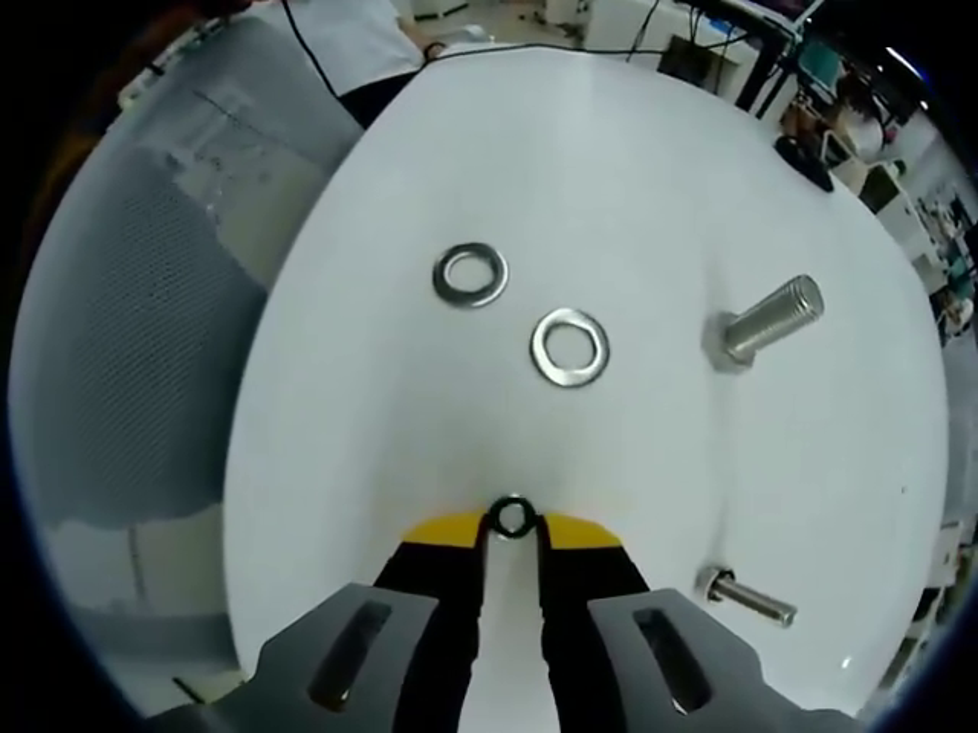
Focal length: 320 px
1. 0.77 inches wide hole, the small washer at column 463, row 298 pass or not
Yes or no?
no
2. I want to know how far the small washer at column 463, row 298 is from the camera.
14.4 centimetres
